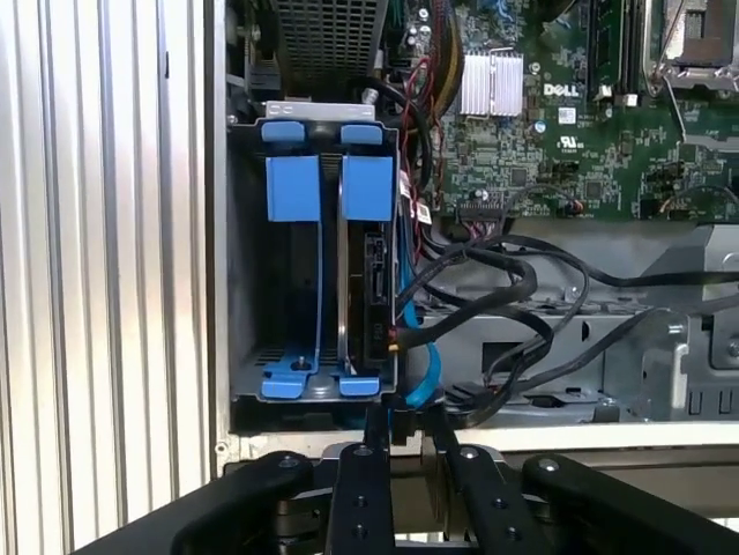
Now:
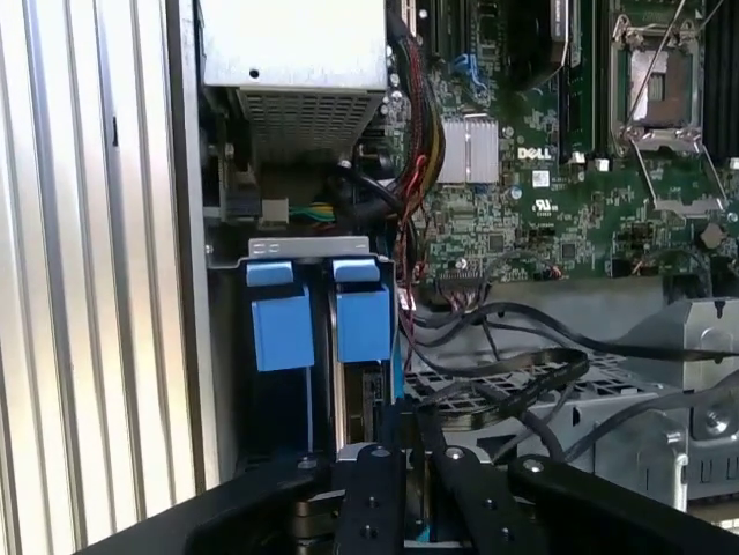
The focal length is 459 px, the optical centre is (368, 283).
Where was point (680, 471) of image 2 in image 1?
[680, 361]
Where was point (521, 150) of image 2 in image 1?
[547, 87]
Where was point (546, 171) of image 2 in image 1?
[573, 108]
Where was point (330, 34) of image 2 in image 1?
out of view
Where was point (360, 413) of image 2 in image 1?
[362, 273]
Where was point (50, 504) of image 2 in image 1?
[94, 395]
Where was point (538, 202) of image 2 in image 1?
[563, 139]
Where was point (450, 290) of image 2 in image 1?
[470, 219]
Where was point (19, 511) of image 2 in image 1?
[68, 398]
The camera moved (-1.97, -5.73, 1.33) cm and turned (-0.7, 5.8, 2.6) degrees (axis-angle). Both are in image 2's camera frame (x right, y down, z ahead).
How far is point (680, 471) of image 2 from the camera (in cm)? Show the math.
Same point in image 1: (680, 361)
Lens distortion: small
Corrected for the turn = (680, 361) rotated by (0.7, -5.8, -2.6) degrees = (619, 338)
Shift in y = 338 - 471 = -133 px
Pixels from centre = 338 - 283 = 55 px
Depth = (focal length * move down - pixels from centre * move ahead) / shift = (459 * (-5.73) - 55 * 1.33) / (-133) = (-2630.07 - 73.15) / (-133) = -2703.22 / (-133) = 20.3 cm
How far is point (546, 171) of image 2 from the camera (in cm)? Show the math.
Same point in image 1: (573, 108)
Lens distortion: small
Corrected for the turn = (573, 108) rotated by (0.7, -5.8, -2.6) degrees = (512, 100)
Shift in y = 100 - 171 = -71 px
Pixels from centre = 100 - 283 = -183 px
Depth = (focal length * move down - pixels from centre * move ahead) / shift = (459 * (-5.73) - (-183) * 1.33) / (-71) = (-2630.07 - (-243.39)) / (-71) = -2386.68 / (-71) = 33.6 cm
